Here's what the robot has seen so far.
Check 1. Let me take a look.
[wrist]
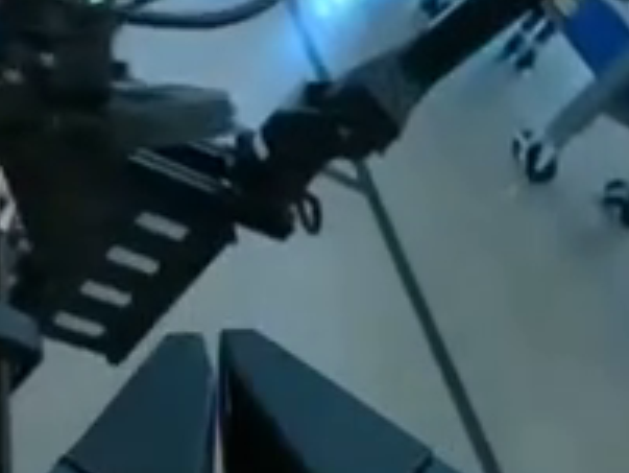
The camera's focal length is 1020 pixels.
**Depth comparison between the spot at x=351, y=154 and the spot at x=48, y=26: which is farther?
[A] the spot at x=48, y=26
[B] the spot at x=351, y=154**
B

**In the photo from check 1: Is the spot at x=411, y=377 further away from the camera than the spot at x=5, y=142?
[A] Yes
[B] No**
A

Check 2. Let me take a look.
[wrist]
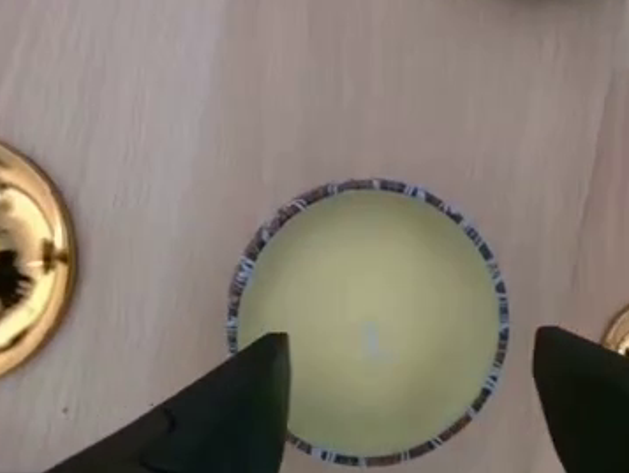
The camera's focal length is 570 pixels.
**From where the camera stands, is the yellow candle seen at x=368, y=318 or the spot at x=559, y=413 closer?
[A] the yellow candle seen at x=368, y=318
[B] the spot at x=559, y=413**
B

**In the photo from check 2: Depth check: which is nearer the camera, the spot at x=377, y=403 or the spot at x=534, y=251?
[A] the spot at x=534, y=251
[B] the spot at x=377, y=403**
B

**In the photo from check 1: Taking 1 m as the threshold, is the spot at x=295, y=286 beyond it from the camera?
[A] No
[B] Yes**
B

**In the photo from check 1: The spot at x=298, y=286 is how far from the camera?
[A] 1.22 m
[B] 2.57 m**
B

